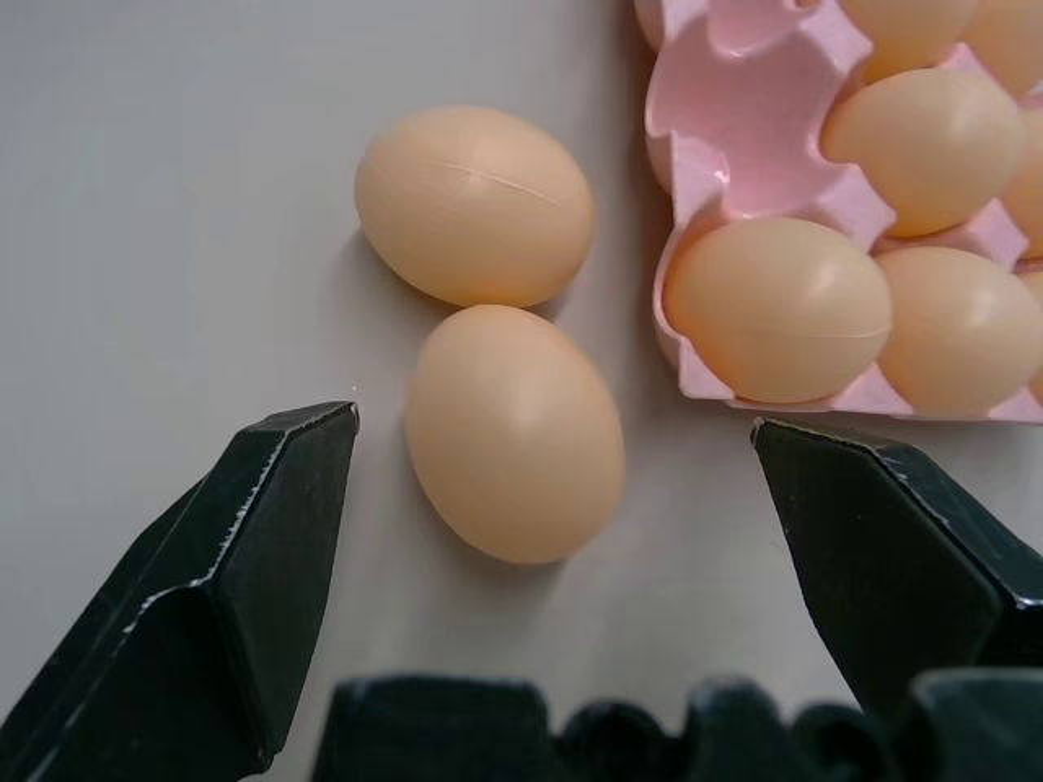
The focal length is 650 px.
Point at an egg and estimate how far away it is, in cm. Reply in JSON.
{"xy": [512, 416], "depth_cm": 10.4}
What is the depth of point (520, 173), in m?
0.121
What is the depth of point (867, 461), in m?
0.073
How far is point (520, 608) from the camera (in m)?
0.123
